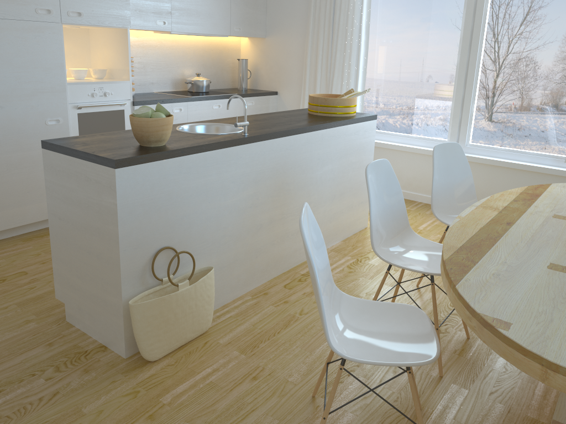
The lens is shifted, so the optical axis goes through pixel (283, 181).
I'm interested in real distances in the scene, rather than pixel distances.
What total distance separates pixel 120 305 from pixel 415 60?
3692 mm

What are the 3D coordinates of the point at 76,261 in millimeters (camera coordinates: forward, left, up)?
(2392, 1012, -395)

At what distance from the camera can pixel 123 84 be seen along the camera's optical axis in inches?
161

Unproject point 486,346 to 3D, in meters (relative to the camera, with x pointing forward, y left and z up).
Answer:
(2.48, -1.03, -0.84)

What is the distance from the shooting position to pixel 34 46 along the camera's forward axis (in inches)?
135

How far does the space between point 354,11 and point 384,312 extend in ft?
12.2

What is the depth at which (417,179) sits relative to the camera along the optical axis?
16.0 feet

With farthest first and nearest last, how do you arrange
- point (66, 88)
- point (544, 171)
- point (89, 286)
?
point (544, 171)
point (66, 88)
point (89, 286)

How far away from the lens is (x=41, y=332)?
246cm

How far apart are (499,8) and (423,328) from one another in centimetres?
348

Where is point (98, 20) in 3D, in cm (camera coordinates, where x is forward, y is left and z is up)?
(378, 143, 125)

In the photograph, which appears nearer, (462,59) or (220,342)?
(220,342)

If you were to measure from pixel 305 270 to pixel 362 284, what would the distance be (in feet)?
1.30

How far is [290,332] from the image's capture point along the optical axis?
2545mm

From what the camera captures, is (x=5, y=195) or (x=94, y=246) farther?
(x=5, y=195)

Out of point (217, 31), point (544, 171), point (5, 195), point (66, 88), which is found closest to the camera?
point (5, 195)

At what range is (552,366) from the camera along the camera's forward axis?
3.80 feet

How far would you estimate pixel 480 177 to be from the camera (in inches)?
177

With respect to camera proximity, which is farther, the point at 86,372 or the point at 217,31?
the point at 217,31

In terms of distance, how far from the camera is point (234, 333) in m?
2.51

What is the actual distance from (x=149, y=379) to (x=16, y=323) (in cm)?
89

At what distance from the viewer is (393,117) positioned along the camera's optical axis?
501 cm

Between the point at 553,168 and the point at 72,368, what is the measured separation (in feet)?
12.6
